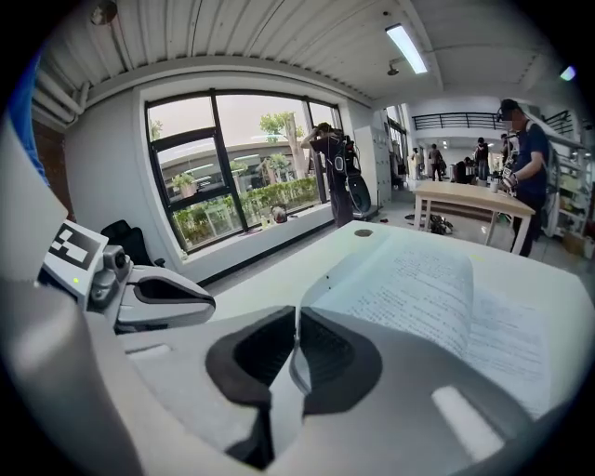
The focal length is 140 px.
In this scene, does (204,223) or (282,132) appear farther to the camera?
(282,132)

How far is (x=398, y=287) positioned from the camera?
204 mm

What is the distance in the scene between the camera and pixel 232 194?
1.803 meters

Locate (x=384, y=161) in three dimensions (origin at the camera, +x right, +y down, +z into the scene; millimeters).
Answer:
(1963, -1769, 2709)

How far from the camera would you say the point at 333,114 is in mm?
2533

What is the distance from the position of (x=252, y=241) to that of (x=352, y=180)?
1512mm

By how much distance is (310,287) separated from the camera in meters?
0.256

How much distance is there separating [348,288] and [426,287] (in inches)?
5.49

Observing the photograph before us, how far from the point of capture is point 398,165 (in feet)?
11.136

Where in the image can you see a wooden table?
(465, 201)

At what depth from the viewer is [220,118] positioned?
1.453 meters

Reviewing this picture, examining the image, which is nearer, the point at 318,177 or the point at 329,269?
the point at 329,269

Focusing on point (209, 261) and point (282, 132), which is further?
point (282, 132)

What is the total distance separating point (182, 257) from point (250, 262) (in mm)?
902

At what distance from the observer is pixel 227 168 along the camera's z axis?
1.661m

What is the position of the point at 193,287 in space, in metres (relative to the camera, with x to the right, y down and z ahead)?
(-0.130, 0.062, 0.144)

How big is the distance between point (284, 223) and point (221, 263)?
1.055 meters

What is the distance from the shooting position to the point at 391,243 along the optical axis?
1.085 feet
